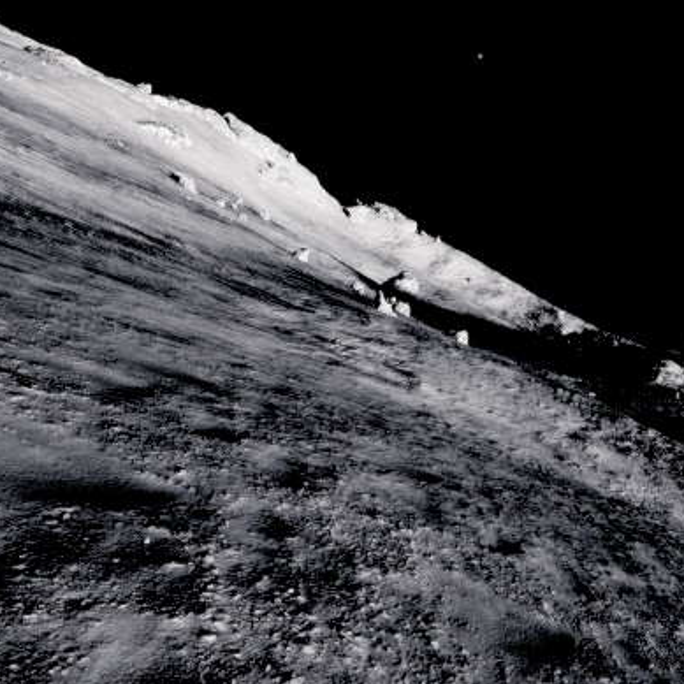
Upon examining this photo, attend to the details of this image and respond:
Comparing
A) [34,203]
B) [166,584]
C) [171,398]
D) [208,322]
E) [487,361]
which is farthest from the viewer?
[487,361]

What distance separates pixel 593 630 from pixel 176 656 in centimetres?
487

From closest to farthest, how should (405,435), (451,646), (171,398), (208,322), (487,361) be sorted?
(451,646)
(171,398)
(405,435)
(208,322)
(487,361)

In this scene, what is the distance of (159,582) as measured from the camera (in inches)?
153

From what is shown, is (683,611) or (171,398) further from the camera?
(683,611)

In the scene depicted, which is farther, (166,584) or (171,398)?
(171,398)

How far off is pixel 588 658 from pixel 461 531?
221cm

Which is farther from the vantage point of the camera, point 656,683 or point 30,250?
point 30,250

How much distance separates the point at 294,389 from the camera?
11.4 metres

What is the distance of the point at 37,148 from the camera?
106 ft

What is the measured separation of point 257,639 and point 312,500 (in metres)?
2.59

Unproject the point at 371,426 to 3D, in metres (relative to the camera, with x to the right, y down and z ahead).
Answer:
(0.66, 1.60, 11.35)

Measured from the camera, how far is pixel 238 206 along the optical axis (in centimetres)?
7808

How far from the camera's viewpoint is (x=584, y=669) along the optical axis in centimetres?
525

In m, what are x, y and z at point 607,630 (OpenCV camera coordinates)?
(3.02, 3.21, 6.41)

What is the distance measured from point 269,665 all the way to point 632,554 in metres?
9.43

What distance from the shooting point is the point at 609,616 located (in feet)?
22.5

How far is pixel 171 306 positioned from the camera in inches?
539

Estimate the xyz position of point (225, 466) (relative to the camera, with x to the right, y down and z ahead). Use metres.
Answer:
(-1.14, 1.24, 6.17)

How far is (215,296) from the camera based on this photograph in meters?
18.7

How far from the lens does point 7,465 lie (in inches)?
175

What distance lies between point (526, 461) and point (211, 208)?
50128mm

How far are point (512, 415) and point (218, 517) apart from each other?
761 inches
